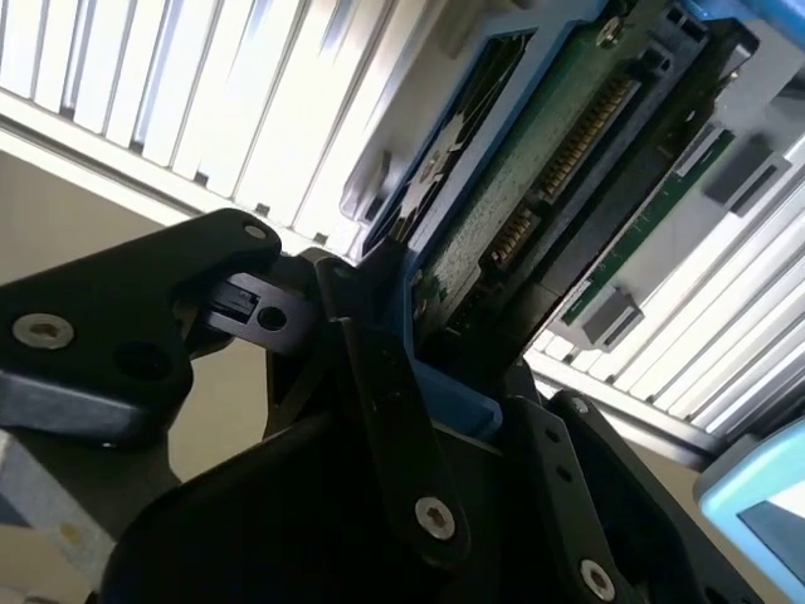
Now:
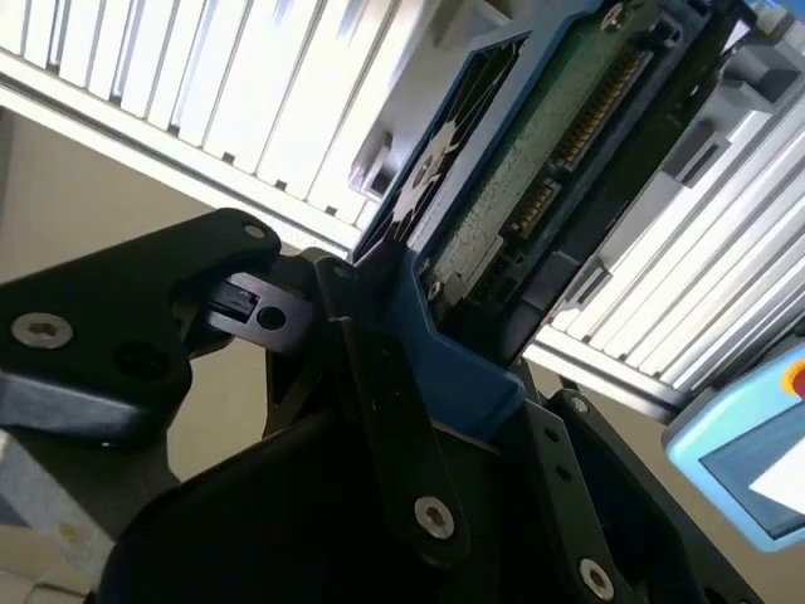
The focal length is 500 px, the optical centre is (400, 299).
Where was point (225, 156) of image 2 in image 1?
[198, 177]
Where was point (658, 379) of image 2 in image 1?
[689, 423]
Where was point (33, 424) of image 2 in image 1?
on the gripper
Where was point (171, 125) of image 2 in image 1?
[136, 143]
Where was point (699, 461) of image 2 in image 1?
[738, 515]
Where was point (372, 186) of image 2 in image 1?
[366, 215]
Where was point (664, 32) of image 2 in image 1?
moved
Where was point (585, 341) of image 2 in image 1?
[609, 382]
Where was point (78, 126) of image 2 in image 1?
[29, 144]
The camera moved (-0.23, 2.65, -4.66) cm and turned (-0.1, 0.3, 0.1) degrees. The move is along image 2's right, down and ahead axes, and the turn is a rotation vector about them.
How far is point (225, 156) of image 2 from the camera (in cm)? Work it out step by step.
In image 1: (198, 177)
Lens distortion: small
Corrected for the turn = (198, 177) rotated by (0.1, -0.3, -0.1) degrees = (195, 176)
Shift in x = 195 - 225 = -30 px
Pixels from centre = 195 - 400 = -205 px
Depth = (focal length * move right - pixels from centre * move ahead) / shift = (500 * (-0.23) - (-205) * (-4.66)) / (-30) = (-115 - 955.3) / (-30) = -1070.3 / (-30) = 35.7 cm
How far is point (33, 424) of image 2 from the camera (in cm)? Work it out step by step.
In image 1: it moves with the camera, so can't triangulate
Estimated depth: about 6.2 cm
